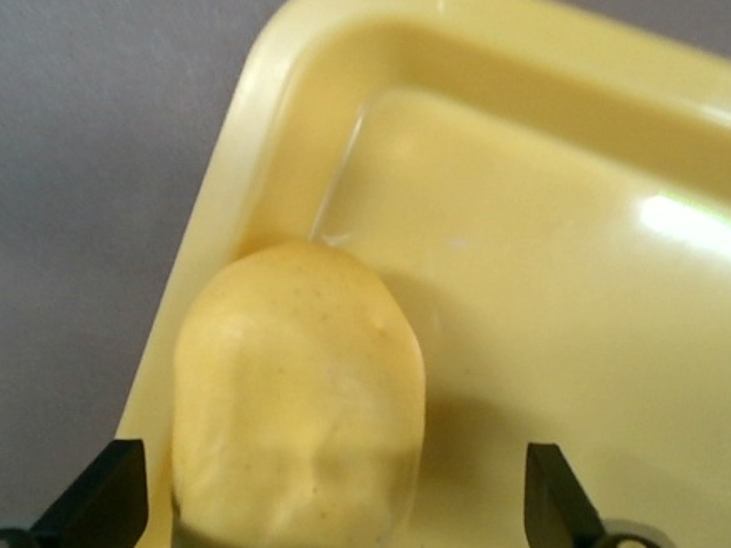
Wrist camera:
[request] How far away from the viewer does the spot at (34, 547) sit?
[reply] 4.4 inches
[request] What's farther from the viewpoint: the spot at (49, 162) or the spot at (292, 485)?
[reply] The spot at (49, 162)
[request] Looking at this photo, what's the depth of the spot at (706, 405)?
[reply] 6.8 inches
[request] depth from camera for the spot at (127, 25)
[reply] 7.5 inches
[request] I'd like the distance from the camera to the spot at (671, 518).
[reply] 7.0 inches
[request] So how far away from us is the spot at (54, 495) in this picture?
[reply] 8.5 inches
